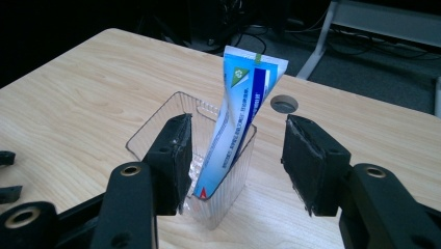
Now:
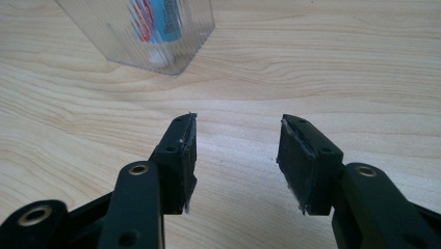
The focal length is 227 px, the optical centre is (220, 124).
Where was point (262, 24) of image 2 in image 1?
[280, 194]
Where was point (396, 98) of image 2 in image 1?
out of view
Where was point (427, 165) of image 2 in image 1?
out of view
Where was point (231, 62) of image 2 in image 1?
[254, 229]
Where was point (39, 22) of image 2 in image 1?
[101, 122]
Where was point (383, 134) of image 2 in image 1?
out of view
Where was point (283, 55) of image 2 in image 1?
[292, 234]
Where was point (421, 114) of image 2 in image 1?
out of view
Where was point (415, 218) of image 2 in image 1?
on the gripper
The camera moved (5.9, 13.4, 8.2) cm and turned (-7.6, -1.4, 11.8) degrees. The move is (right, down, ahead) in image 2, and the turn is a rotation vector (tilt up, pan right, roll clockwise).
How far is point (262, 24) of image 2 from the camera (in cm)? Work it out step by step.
Match in image 1: (280, 194)
Lens distortion: small
With the camera's turn undone = (280, 194) rotated by (7.6, 1.4, -11.8) degrees = (294, 149)
Shift in y = 149 - 24 = 125 px
Pixels from centre = 149 - 124 = 25 px
Depth = (focal length × move down - pixels from centre × move ahead) / shift = (227 × 13.4 - 25 × 8.2) / 125 = (3041.8 - 205) / 125 = 2836.8 / 125 = 22.7 cm
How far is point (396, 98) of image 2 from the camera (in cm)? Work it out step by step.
Match in image 1: out of view, so can't triangulate
Depth by eye ≈ 15.5 cm
